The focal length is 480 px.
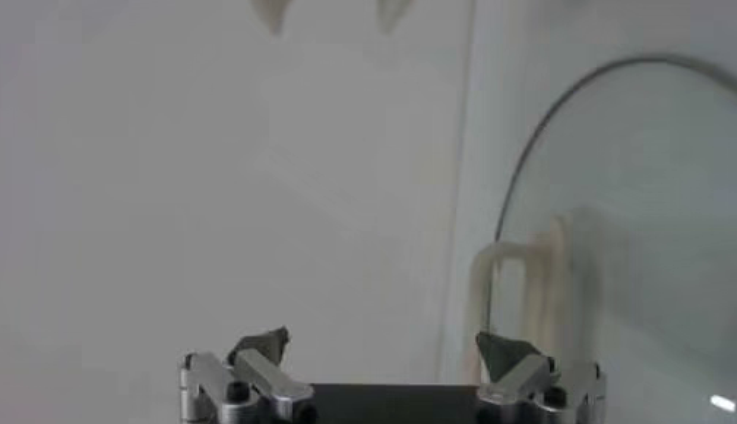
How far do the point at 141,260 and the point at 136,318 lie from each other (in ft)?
0.21

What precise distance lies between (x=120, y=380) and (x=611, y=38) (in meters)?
0.56

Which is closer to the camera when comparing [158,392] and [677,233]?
[677,233]

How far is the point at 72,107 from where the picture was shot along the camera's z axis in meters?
0.49

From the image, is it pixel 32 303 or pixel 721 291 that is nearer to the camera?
pixel 721 291

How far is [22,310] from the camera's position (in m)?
0.50

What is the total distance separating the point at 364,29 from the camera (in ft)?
1.66

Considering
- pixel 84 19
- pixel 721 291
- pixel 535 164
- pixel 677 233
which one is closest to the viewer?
pixel 721 291

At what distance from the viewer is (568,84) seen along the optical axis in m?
0.30

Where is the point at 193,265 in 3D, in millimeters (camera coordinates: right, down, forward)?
(-188, 57, 514)

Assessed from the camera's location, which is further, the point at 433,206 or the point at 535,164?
the point at 433,206

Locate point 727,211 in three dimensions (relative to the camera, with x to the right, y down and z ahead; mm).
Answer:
(135, 0, 180)

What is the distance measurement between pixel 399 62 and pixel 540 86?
205 mm

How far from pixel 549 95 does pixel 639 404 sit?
0.20 m

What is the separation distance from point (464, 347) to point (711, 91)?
32.7cm

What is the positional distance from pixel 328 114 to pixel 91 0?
0.861ft

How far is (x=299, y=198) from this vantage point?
0.52 metres

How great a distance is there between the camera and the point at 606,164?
252 mm

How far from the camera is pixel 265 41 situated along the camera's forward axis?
499 millimetres

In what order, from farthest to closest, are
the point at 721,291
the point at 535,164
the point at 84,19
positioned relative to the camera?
1. the point at 84,19
2. the point at 535,164
3. the point at 721,291

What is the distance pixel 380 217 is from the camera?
0.53 m

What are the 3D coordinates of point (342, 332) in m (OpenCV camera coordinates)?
(-0.029, 0.134, 0.533)

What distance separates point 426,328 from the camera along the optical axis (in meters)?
0.54
